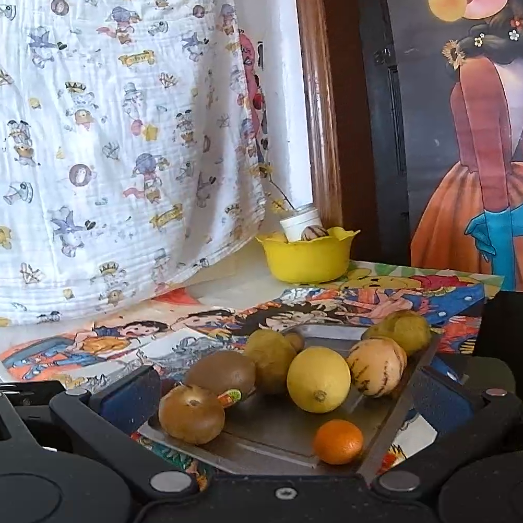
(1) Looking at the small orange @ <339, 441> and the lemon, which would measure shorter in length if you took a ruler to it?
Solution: small orange
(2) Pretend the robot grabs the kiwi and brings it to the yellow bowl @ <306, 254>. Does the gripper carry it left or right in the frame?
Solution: right
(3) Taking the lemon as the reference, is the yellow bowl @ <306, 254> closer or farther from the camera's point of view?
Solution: farther
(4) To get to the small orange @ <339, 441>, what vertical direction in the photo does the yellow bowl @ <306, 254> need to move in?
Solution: down
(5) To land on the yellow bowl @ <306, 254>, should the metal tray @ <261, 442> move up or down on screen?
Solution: up
